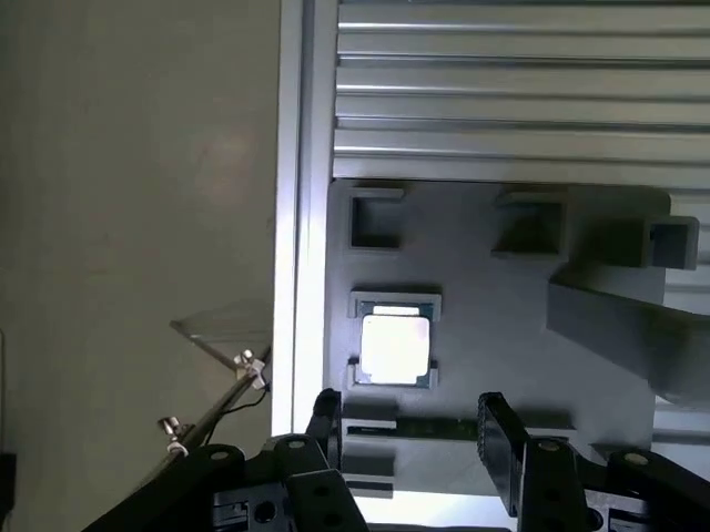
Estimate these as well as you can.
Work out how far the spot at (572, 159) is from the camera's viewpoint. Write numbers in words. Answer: Twenty-seven centimetres.
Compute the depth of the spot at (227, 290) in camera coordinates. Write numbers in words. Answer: One hundred seven centimetres.
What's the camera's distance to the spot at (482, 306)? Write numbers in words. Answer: Twenty-seven centimetres.
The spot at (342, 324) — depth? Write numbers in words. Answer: Twenty-eight centimetres.
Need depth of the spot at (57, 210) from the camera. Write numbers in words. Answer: One hundred nine centimetres.
